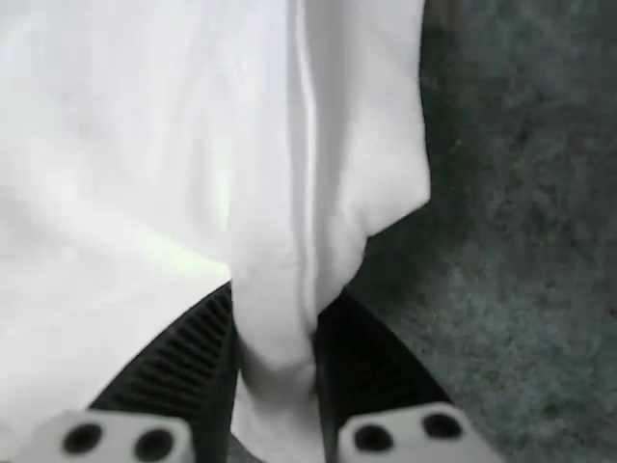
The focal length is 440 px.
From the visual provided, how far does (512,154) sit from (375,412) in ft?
0.272

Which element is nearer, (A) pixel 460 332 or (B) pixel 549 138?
(B) pixel 549 138

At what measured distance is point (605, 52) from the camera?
11.3cm

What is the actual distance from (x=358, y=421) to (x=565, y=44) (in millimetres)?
107

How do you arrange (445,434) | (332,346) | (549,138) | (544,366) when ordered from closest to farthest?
1. (445,434)
2. (332,346)
3. (549,138)
4. (544,366)

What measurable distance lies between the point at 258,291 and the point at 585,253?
0.317ft

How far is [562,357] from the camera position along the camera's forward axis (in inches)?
5.55

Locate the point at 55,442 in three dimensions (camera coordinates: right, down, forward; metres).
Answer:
(-0.039, 0.034, 0.070)

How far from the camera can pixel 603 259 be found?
0.425 feet

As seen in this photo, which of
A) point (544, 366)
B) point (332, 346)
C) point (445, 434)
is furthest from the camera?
point (544, 366)

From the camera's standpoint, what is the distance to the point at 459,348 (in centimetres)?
14.6

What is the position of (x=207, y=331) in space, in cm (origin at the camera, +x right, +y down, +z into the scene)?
(-2.3, 2.5, 10.4)

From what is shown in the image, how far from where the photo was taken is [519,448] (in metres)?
0.154

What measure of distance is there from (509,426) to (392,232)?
0.267ft

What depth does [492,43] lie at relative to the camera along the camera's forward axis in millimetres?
116

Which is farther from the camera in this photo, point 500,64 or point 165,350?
point 500,64

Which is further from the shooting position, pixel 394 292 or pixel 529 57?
pixel 394 292

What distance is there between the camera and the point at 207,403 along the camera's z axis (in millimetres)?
84

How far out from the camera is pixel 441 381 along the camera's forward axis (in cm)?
15.1

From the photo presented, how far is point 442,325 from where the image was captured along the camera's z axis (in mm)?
144

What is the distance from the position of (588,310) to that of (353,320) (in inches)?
3.10

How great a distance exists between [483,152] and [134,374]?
0.106 meters

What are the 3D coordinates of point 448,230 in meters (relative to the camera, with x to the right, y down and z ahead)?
(0.045, 0.001, 0.134)
